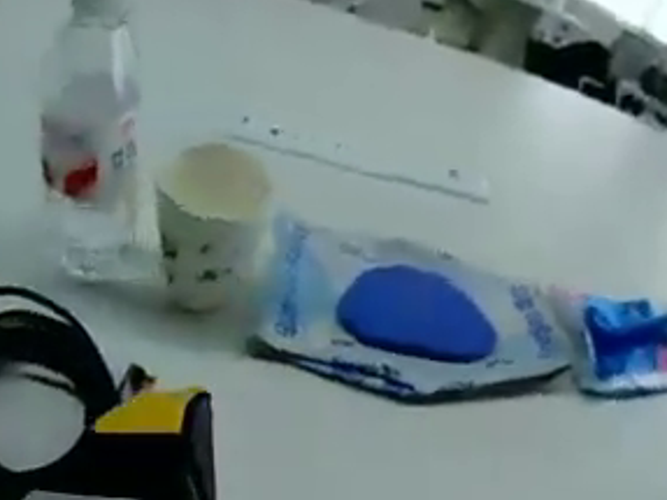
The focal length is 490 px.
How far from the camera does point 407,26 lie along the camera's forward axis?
2895mm

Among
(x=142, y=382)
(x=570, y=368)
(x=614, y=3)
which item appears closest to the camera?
(x=142, y=382)

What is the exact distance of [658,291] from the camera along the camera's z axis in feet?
1.48

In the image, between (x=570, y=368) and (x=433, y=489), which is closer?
(x=433, y=489)

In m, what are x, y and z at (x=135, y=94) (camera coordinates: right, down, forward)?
(-0.109, -0.075, 0.237)

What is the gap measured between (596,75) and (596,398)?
242.0cm

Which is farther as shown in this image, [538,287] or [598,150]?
[598,150]

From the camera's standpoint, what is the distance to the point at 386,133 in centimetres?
54.9

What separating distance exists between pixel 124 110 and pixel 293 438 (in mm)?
185

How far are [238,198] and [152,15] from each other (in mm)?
533

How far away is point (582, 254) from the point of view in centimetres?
46.8

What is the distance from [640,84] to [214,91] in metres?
2.53

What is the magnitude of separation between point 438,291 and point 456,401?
0.08 meters

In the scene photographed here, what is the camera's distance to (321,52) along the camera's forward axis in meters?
0.70

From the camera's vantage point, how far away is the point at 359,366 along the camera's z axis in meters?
0.29

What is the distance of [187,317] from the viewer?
290 mm

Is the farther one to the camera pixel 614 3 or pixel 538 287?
pixel 614 3

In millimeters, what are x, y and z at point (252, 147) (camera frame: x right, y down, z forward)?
(-78, -92, 451)

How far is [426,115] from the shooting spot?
629 millimetres

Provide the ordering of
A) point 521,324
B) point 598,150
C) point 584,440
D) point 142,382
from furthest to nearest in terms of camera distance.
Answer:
point 598,150 > point 521,324 > point 584,440 > point 142,382

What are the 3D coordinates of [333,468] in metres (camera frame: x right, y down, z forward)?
(-0.006, 0.113, 0.241)

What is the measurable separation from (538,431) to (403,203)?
0.790ft

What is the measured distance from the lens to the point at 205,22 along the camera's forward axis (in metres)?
0.66
